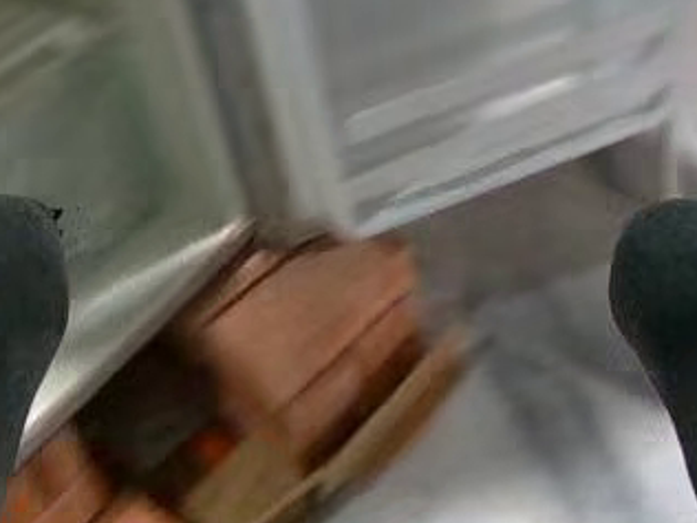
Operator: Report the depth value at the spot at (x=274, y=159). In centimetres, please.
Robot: 83.8 cm
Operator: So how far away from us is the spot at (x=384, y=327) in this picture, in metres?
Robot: 0.961 m
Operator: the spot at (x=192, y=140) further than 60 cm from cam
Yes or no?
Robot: yes
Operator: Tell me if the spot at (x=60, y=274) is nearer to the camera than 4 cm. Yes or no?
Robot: no
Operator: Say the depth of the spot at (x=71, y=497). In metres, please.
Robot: 0.866 m
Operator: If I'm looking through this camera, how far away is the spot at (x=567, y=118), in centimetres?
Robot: 85.4 cm
